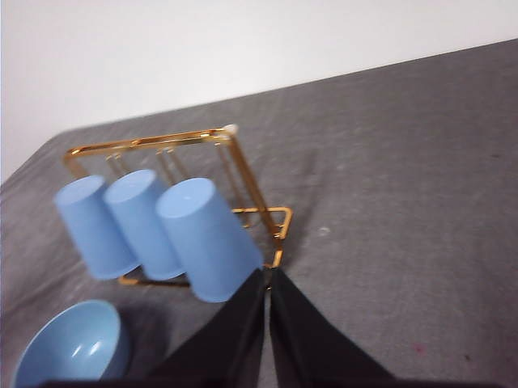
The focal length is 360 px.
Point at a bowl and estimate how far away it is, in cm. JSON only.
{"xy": [69, 345], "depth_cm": 41.1}
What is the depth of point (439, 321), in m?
0.32
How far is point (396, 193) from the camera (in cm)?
44.3
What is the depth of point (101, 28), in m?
0.77
